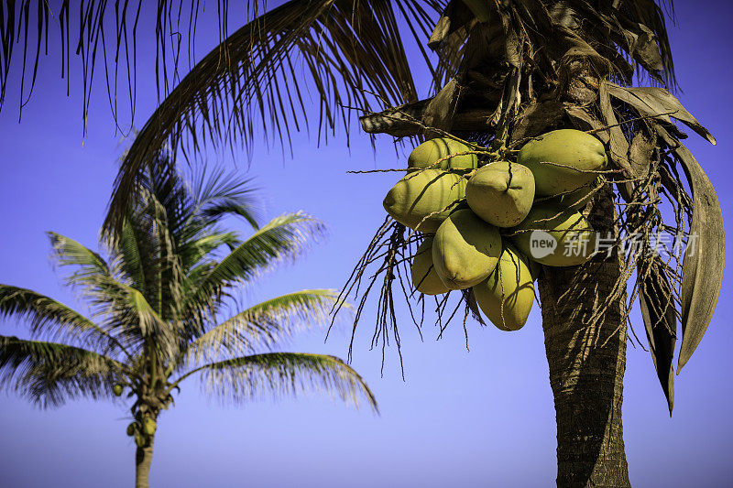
Give the 3D distance separating the coconut bunch located at (497, 217) and the small coconut located at (563, 160). Answer: It comes to 0.7ft.
What's the distance to the coconut bunch located at (497, 217) from the camera position? Answer: Around 7.4ft.
How far off is the small coconut located at (563, 160) from whoever took this picture? Answer: That's 7.5ft.
Estimate the distance between the camera and the spot at (541, 67). Answer: Estimated at 8.8ft.
is the spot at (461, 211) further away than 10ft from cam
Write 1 for yes and 0 for no. Answer: 0
Please report the distance between the lens and the spot at (484, 53). Answer: It's about 9.0ft away.
